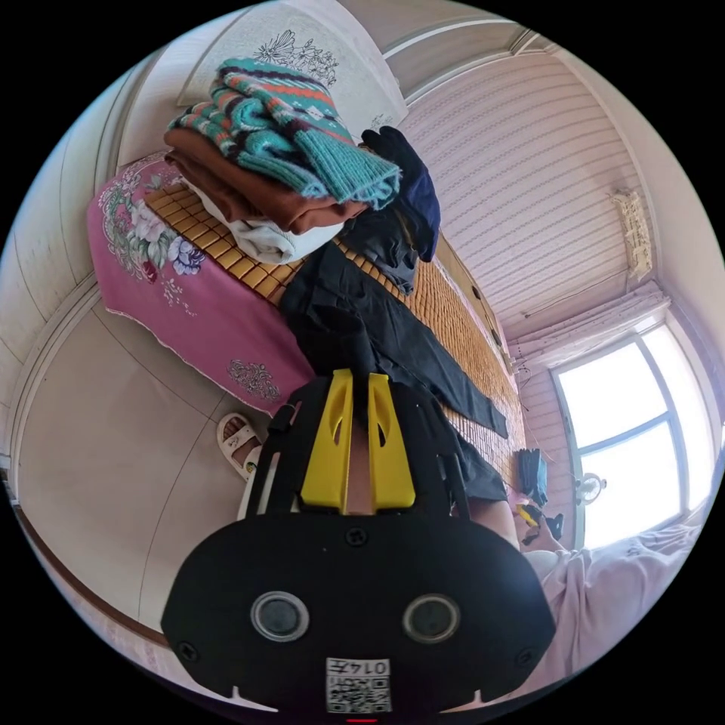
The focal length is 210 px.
Operator: how far away is the surface at (453, 214) from the surface at (466, 303)
Robot: 1.193m.
Operator: Estimate how far the surface at (408, 241) lies from the surface at (458, 383) in the physical scene.
Robot: 0.436m.
Operator: the depth at the surface at (466, 303)?
Robot: 1.218m.
